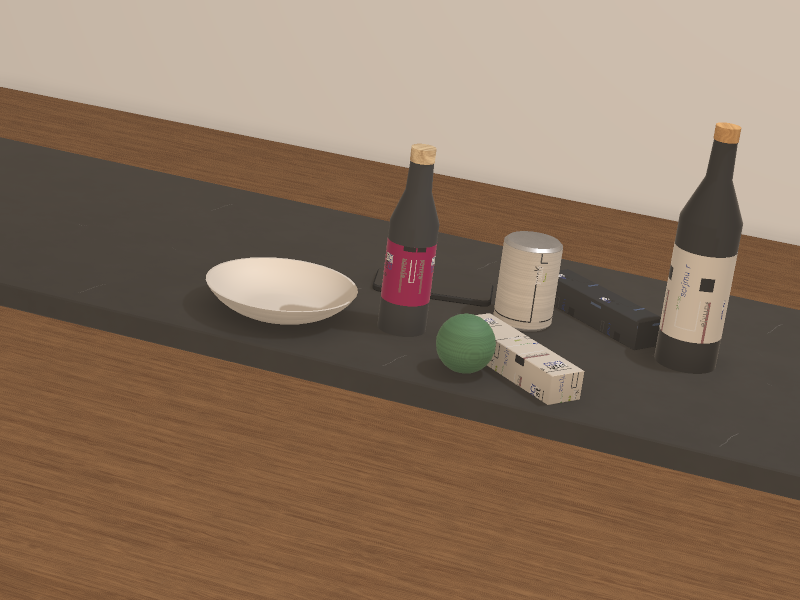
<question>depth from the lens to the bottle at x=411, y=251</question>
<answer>7.1 feet</answer>
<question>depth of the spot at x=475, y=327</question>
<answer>6.8 feet</answer>
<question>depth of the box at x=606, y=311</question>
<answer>7.4 feet</answer>
